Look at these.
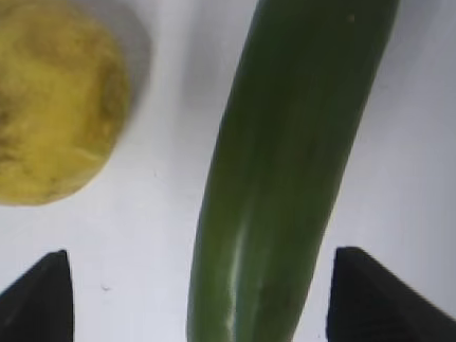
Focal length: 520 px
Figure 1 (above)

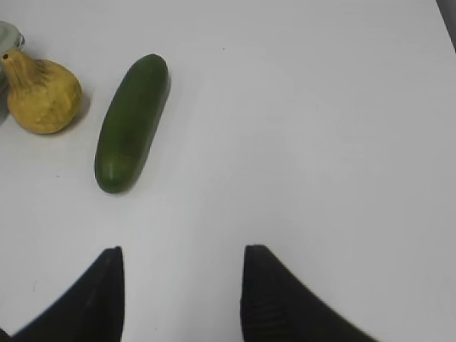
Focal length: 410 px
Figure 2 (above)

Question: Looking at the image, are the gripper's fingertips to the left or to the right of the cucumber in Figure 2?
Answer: Right

